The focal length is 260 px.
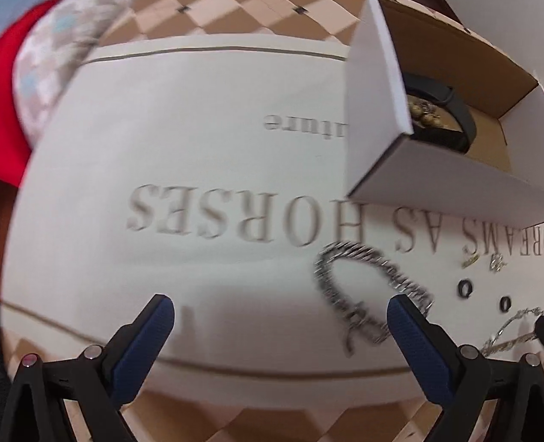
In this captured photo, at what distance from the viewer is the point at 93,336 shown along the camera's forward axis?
4.93 inches

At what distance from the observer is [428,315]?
0.451 ft

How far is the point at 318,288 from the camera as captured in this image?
14.0 cm

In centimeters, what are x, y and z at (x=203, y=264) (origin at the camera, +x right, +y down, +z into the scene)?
(-3.8, 2.4, 14.1)

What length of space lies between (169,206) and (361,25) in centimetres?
16.8

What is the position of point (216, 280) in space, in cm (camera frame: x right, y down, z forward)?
(-3.0, 3.2, 13.9)

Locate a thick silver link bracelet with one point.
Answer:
(367, 285)

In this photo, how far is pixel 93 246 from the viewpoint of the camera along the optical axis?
13.9 cm

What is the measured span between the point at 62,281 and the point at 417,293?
23.1 cm

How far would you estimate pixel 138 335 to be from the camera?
78mm

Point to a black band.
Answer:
(459, 116)

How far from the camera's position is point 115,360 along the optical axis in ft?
0.20

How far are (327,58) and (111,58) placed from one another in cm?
19.9

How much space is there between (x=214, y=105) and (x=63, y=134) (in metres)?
0.13

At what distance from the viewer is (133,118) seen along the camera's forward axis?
0.16 metres

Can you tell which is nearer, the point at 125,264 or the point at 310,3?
the point at 125,264

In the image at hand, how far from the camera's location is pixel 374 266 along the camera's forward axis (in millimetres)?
144

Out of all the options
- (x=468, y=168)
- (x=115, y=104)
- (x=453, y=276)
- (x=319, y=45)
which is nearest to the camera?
(x=468, y=168)

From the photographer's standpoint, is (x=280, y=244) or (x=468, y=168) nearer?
(x=468, y=168)
